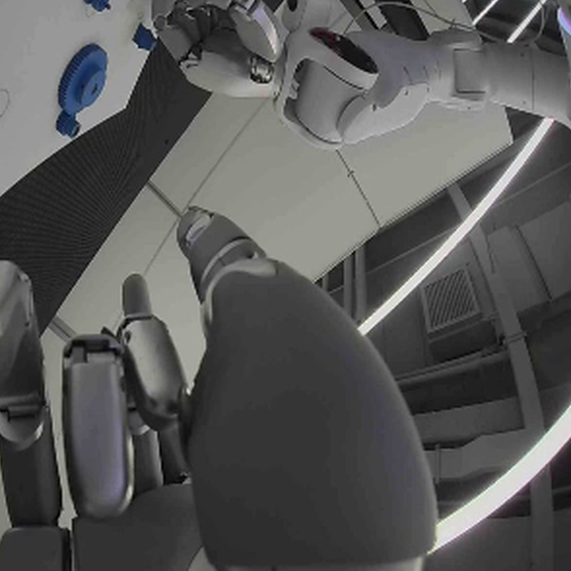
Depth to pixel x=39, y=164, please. Pixel x=39, y=164 is at a depth of 19.7 cm.
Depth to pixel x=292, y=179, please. Pixel x=292, y=179 is at a depth of 163.2 cm.
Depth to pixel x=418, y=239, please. Pixel x=418, y=239 is at a depth of 358.3 cm.
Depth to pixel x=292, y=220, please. Pixel x=292, y=220 is at a depth of 170.3 cm.
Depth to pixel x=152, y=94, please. Pixel x=152, y=94 is at a depth of 43.6 cm.
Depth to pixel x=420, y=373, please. Pixel x=420, y=373 is at a depth of 241.5 cm.
